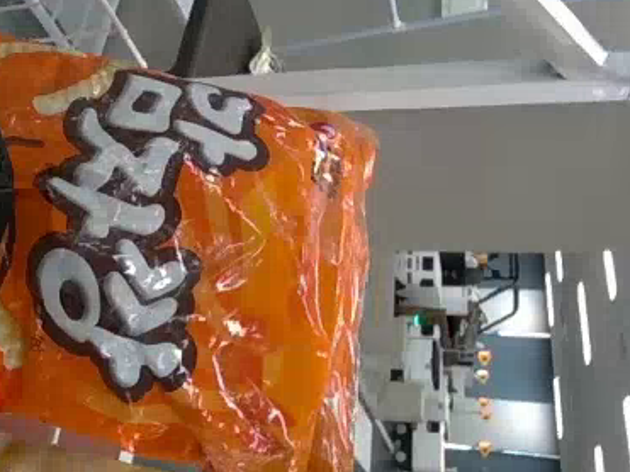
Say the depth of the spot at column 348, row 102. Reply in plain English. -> Approximately 32.8 cm.
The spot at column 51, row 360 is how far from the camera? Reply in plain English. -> 15.0 cm.
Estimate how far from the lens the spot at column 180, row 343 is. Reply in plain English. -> The spot at column 180, row 343 sits about 15.3 cm away.
